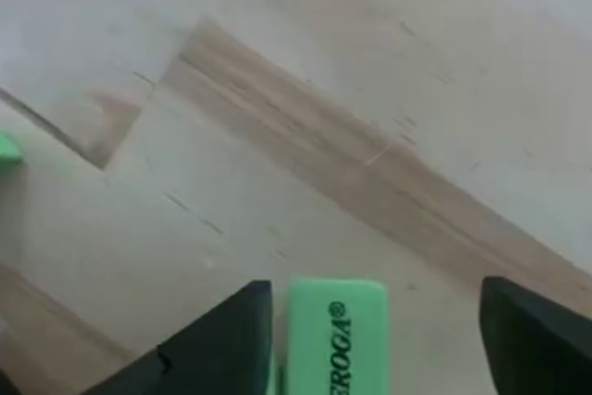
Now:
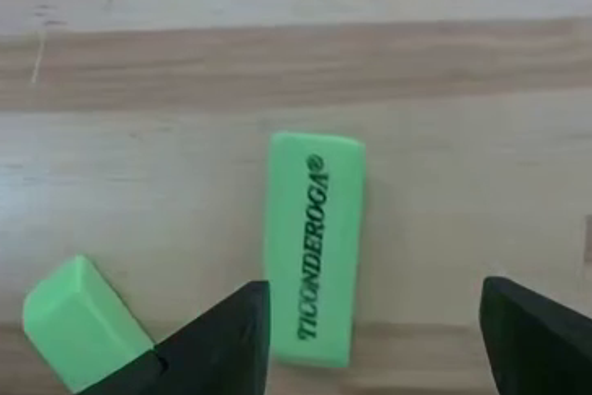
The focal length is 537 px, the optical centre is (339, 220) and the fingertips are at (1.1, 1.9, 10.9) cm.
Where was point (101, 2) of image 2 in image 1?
[470, 161]
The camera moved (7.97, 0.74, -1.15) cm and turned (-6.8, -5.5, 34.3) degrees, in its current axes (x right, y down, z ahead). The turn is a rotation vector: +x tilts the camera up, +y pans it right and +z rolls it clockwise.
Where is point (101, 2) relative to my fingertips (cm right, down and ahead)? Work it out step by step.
Same point in image 1: (470, 161)
Lens distortion: small
With the camera's turn undone = (470, 161) rotated by (6.8, 5.5, -34.3) degrees = (449, 14)
Disparity in x = 449 - 101 = 348 px
Pixels from centre = 449 - 339 = 110 px
Depth = (focal length * move right - pixels from centre * move ahead) / disparity = (537 * 7.97 - 110 * (-1.15)) / 348 = (4279.89 - (-126.5)) / 348 = 4406.39 / 348 = 12.7 cm
Right of the camera = (x - centre x) * depth / focal length = (101 - 339) * 12.7 / 537 = -5.6 cm
Down from the camera = (y - centre y) * depth / focal length = (2 - 220) * 12.7 / 537 = -5.2 cm
Offset = (right, down, depth) - fingertips = (-5.6, -5.2, 12.7) - (1.1, 1.9, 10.9) = (-6.7, -7.1, 1.8) cm
If I closed now, would that point be between the fingertips? no
